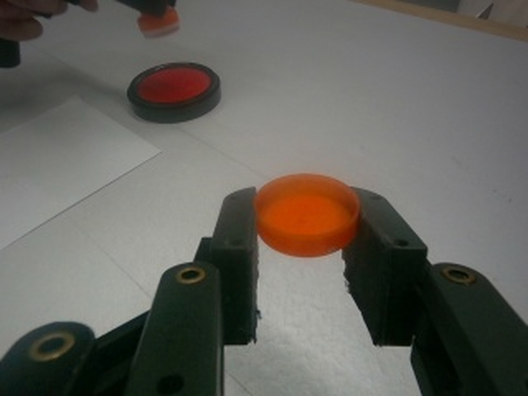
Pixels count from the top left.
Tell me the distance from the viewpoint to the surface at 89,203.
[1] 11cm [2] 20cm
[2]
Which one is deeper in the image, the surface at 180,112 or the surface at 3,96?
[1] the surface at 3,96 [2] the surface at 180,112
[1]
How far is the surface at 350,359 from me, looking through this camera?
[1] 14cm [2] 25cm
[1]
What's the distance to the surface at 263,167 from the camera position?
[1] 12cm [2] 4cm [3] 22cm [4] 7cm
[3]
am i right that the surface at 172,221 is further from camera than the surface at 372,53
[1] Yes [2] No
[2]
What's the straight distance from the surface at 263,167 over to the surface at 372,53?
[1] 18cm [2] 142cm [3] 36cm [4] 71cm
[1]
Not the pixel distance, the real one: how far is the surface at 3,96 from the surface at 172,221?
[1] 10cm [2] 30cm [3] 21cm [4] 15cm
[3]
